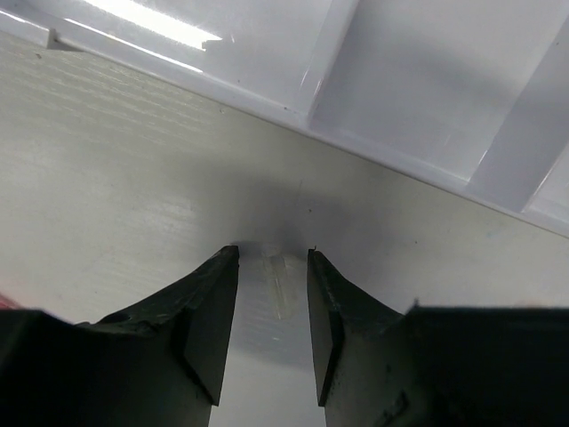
The camera sees the spot at pixel x=278, y=125 at a depth of 13.2 cm.
Seen from the camera, of the spot at pixel x=258, y=94 and the spot at pixel x=412, y=223 the further one is the spot at pixel x=412, y=223.
The camera sees the spot at pixel x=316, y=45 at a depth of 12.0 cm.
Of the spot at pixel x=108, y=52 and the spot at pixel x=530, y=253, the camera is farther from the spot at pixel x=530, y=253.
The Euclidean distance from the spot at pixel x=530, y=253 to the spot at pixel x=278, y=125 measures 13.3 cm.
Looking through the camera, the spot at pixel x=106, y=221 is about 14.2 cm away.
The spot at pixel x=258, y=94 and the spot at pixel x=108, y=52 are 5.2 cm apart.
